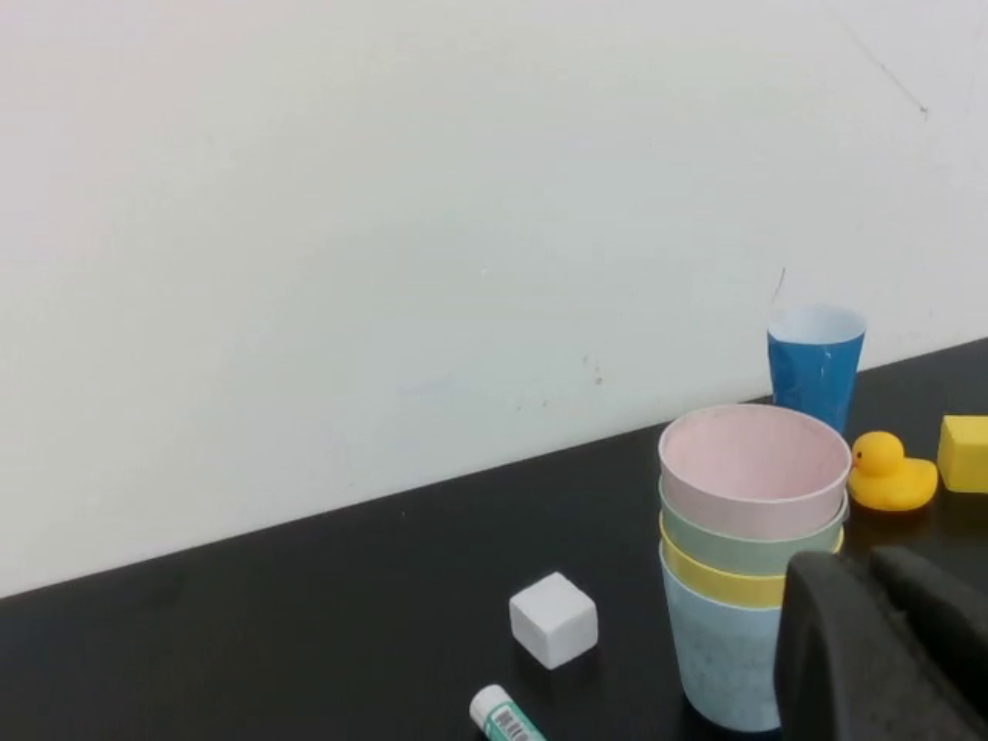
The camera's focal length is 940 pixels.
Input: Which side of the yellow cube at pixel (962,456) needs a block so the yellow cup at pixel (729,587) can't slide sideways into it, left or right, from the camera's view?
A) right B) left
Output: B
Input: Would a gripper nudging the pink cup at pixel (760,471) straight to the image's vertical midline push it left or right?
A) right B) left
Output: B
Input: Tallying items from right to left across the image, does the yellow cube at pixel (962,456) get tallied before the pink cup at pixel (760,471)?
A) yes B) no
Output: A
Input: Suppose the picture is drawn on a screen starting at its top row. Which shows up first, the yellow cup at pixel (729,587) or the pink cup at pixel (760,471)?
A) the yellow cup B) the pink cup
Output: B
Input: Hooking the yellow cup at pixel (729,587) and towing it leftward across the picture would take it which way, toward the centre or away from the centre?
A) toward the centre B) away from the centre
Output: A
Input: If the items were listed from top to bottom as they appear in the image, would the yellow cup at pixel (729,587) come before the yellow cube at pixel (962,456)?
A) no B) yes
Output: A
